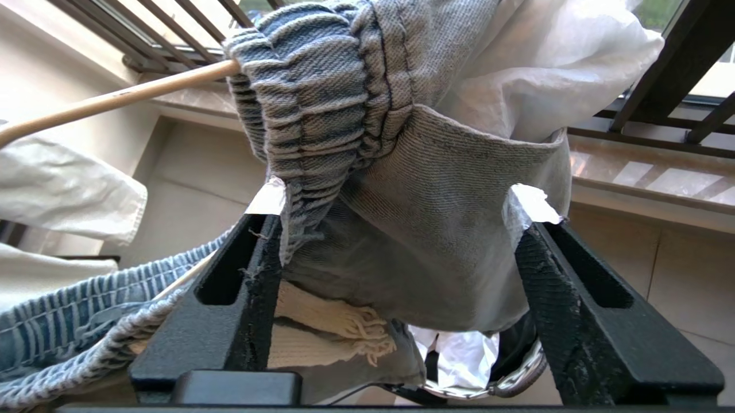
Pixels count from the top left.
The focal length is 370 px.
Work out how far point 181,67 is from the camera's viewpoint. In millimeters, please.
1305 mm

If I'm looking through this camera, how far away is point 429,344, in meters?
0.686 m

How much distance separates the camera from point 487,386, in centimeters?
63.4 cm

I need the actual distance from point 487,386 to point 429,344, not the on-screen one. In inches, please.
4.6 in

